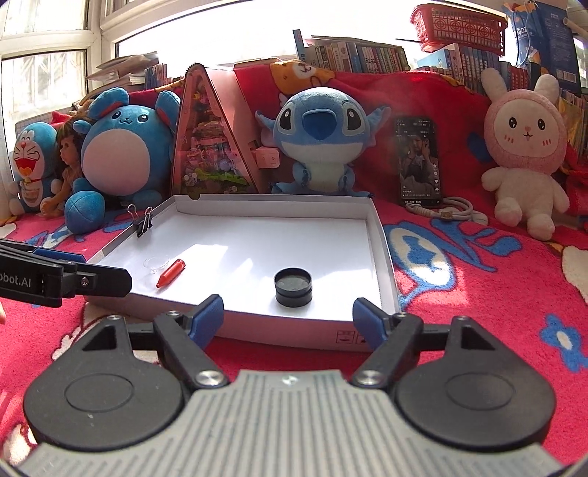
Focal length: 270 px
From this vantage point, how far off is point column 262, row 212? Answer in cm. ~39.0 centimetres.
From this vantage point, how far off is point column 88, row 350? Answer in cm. ~6.1 centimetres.
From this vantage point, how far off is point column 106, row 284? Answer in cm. ~14.3 centimetres.
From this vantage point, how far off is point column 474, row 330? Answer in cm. ~7.2 centimetres.
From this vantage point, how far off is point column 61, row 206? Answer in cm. ~47.6 centimetres.
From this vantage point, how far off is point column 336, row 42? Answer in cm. ~45.4 centimetres.
